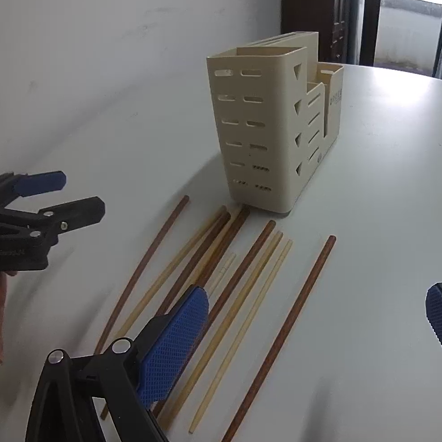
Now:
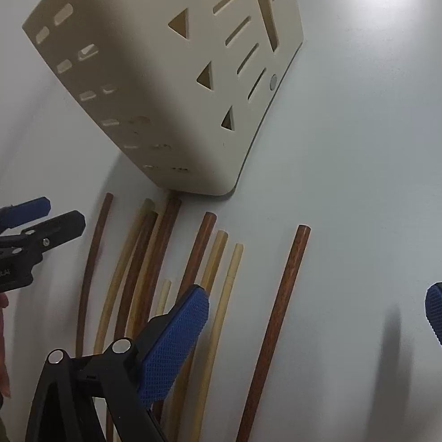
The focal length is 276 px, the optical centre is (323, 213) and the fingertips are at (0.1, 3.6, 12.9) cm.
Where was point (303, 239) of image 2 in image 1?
[331, 245]
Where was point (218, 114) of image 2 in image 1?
[296, 163]
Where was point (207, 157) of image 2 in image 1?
[285, 184]
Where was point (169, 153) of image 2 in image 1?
[264, 174]
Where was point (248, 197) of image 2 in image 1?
[299, 217]
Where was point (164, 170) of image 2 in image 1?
[249, 186]
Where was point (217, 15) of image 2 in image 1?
[309, 107]
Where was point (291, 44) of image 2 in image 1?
[331, 136]
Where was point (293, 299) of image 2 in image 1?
[316, 286]
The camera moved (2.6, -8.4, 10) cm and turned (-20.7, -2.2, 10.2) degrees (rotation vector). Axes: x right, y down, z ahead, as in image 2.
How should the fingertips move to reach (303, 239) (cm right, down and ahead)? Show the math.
Same point in image 1: (331, 245)
Lens distortion: small
Without the rotation = (331, 245) rotated by (20.7, 2.2, -10.2) degrees = (339, 141)
Parallax in y = 141 - 239 = -98 px
Pixels from centre = 141 - 213 = -72 px
Depth = (focal length * move down - pixels from centre * move ahead) / parallax = (276 * (-8.4) - (-72) * 10) / (-98) = (-2318.4 - (-720)) / (-98) = -1598.4 / (-98) = 16.3 cm
Right of the camera = (x - centre x) * depth / focal length = (303 - 323) * 16.3 / 276 = -1.2 cm
Down from the camera = (y - centre y) * depth / focal length = (239 - 213) * 16.3 / 276 = 1.5 cm
Offset = (right, down, depth) - fingertips = (-1.2, 1.5, 16.3) - (0.1, 3.6, 12.9) = (-1.3, -2.1, 3.4) cm
Between the fingers? no
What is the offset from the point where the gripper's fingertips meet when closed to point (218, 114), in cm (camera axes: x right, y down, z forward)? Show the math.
Same point in image 1: (296, 163)
Lens distortion: too large to triangulate
Depth: about 14.3 cm
Right of the camera: about -6.0 cm
Down from the camera: about -5.7 cm
Offset = (right, down, depth) - fingertips = (-6.0, -5.7, 14.3) - (0.1, 3.6, 12.9) = (-6.1, -9.3, 1.4) cm
Between the fingers? no
